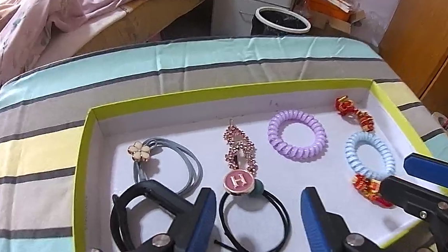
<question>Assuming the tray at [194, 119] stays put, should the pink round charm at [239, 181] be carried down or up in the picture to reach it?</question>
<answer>up</answer>
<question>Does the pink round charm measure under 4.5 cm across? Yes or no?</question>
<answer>Yes</answer>
